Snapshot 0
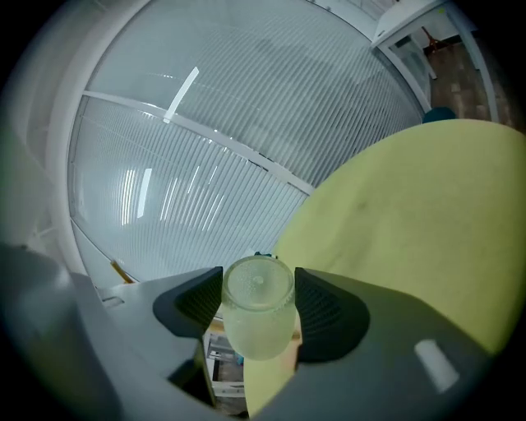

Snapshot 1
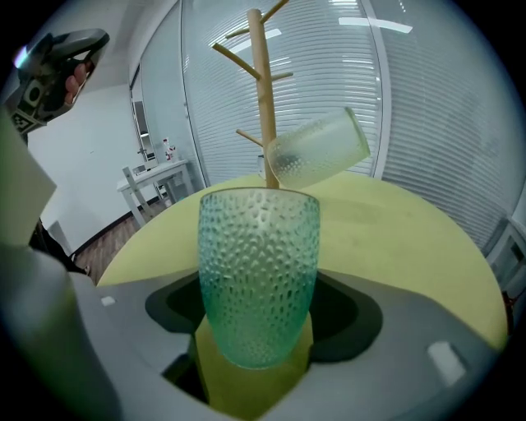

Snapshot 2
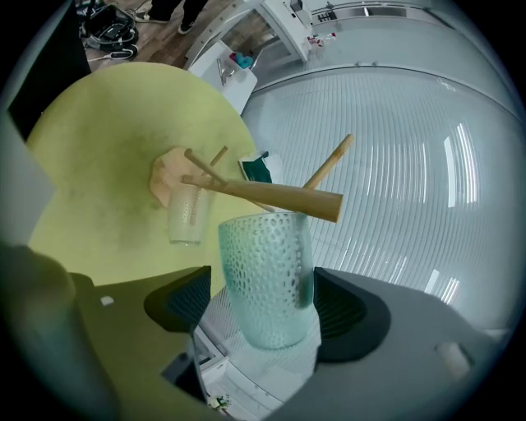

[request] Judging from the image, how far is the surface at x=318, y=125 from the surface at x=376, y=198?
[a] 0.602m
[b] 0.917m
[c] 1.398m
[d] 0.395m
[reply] d
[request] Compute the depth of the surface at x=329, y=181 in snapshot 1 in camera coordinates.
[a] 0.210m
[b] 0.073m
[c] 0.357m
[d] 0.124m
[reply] c
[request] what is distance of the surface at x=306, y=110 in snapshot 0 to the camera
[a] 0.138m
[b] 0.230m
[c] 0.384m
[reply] c
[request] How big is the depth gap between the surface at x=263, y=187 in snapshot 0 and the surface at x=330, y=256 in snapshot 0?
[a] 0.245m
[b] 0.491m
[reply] a
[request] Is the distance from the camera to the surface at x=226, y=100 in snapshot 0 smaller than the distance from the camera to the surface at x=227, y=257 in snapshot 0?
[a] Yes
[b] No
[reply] a
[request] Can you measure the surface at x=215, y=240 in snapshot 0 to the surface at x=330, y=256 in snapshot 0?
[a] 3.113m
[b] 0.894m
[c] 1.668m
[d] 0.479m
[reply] d
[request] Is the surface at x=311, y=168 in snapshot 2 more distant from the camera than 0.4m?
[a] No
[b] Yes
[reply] b
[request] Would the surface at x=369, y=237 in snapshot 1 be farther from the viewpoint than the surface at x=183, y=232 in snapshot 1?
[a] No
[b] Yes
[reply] a
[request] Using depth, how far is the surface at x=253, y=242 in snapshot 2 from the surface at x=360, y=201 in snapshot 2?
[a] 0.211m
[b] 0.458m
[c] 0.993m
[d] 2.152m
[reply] b
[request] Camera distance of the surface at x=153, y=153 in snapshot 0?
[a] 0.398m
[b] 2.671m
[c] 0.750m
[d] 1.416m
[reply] a
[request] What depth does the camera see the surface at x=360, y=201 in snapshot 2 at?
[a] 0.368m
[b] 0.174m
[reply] a
